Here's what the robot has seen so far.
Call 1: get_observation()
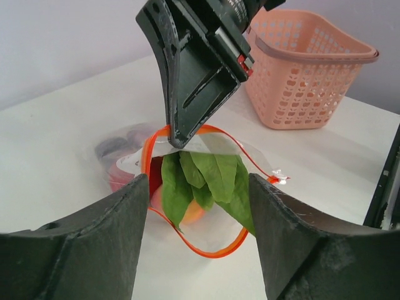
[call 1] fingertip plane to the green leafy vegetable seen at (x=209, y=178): 6 cm
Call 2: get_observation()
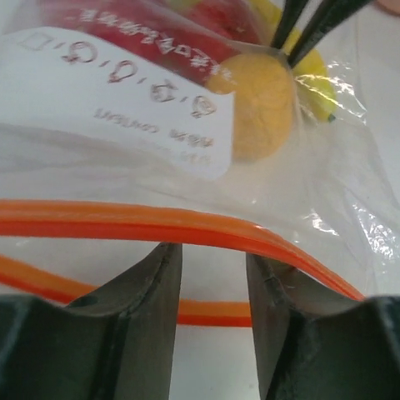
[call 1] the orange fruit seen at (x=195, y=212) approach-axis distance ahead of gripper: 5 cm
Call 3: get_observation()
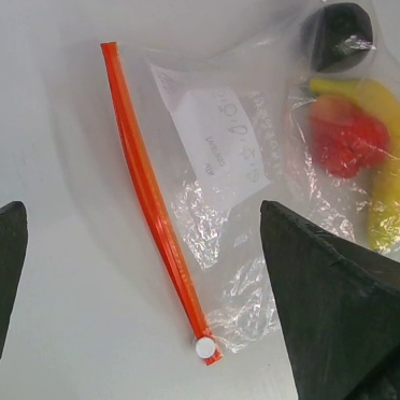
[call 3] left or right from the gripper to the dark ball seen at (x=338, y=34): right
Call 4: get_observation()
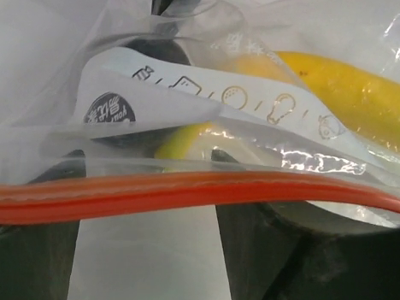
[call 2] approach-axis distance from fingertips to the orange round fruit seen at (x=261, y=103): 8 cm
